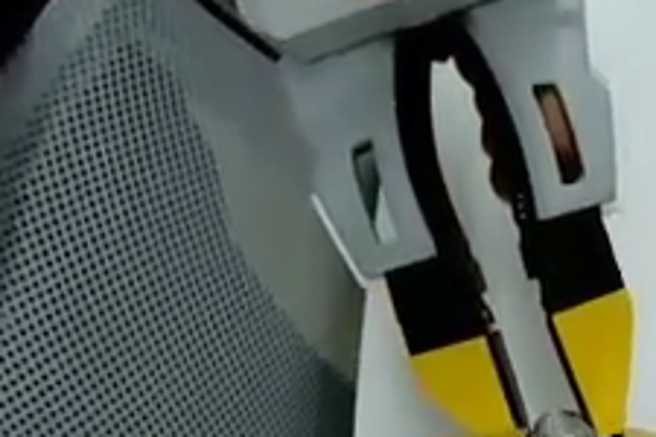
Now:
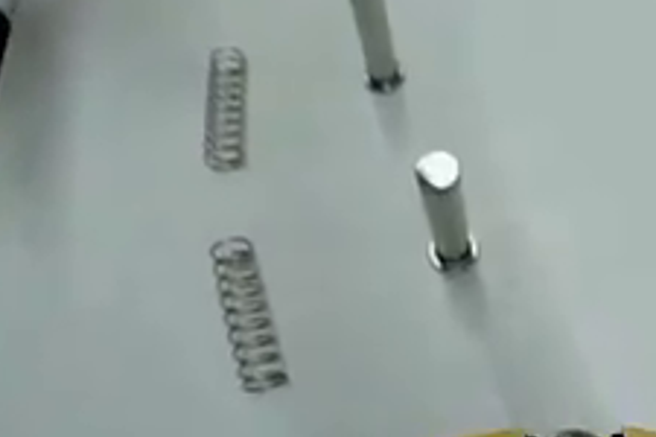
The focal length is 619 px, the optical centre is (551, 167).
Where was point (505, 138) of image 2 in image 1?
out of view
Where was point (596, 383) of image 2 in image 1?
out of view
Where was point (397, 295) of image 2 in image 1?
out of view
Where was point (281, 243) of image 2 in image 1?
out of view
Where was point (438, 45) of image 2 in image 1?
out of view
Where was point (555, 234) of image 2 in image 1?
out of view
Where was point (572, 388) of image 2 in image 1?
out of view
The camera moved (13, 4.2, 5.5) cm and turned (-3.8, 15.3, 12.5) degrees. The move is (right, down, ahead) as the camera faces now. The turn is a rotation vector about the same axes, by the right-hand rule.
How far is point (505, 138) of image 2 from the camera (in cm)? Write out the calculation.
Match in image 1: out of view, so can't triangulate
Estimated depth ≈ 23.3 cm
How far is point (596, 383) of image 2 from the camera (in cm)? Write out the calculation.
Match in image 1: out of view, so can't triangulate
Estimated depth ≈ 18.8 cm
